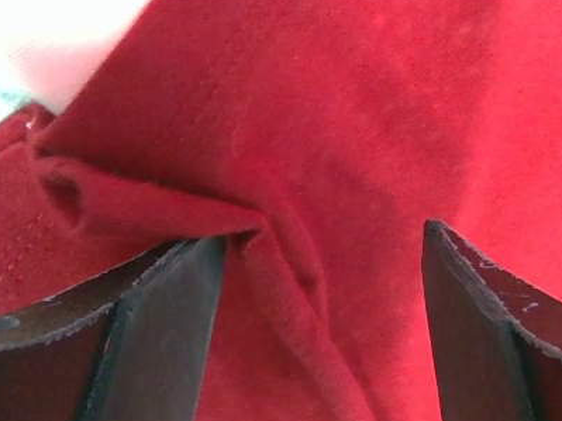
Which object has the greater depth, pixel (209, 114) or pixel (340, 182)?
Farther: pixel (340, 182)

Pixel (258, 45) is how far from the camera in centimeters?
Looks like 13.6 cm.

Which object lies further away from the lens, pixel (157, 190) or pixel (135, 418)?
My answer is pixel (157, 190).

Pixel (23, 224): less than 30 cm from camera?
yes

